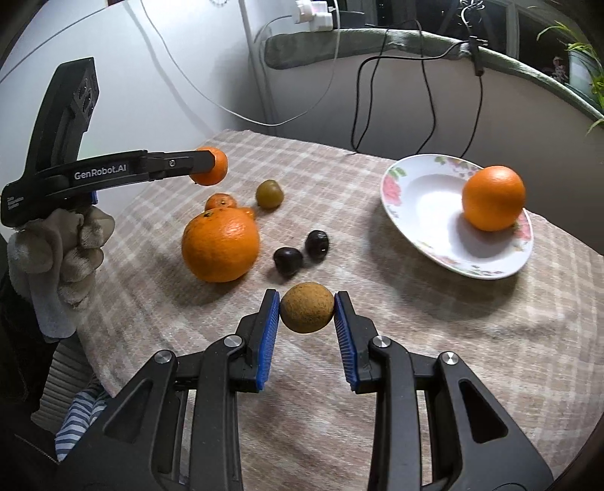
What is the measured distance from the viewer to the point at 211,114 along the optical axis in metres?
0.434

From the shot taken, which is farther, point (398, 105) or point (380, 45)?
point (398, 105)

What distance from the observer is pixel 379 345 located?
7.5 cm

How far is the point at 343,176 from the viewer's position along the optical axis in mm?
290

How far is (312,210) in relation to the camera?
10.07 inches

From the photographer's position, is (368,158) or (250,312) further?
(368,158)

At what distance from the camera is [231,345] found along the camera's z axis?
0.075 m

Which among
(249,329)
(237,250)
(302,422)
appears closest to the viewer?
(249,329)

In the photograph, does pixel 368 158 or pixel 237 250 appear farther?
pixel 368 158

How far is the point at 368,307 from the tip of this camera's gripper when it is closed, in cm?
6.9

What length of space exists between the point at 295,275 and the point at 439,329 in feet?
0.433

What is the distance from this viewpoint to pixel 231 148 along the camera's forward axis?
395 mm

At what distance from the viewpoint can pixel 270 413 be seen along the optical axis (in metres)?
0.126

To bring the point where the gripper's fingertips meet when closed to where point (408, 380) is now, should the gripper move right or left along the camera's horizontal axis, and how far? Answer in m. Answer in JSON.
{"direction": "right", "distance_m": 0.031}

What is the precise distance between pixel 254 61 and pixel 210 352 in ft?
2.003

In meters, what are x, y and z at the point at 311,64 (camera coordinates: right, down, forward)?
(0.016, -0.360, 0.383)

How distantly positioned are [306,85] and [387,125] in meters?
0.198

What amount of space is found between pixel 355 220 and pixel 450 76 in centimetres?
31.1

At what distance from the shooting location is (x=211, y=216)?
18.6 centimetres

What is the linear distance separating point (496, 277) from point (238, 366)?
0.182 m

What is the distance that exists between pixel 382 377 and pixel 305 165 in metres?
0.293

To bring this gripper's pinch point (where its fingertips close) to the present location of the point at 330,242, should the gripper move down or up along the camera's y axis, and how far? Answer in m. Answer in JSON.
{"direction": "up", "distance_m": 0.033}

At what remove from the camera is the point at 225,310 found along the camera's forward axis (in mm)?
186

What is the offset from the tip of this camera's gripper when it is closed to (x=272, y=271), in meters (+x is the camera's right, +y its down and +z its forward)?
(-0.030, -0.006, 0.081)

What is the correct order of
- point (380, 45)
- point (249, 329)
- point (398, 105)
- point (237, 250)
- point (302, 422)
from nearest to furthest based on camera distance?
point (249, 329)
point (302, 422)
point (237, 250)
point (380, 45)
point (398, 105)

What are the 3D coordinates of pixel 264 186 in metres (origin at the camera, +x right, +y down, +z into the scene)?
(-0.045, -0.059, 0.255)

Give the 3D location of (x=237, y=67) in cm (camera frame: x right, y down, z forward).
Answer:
(-15.6, -40.3, 42.2)
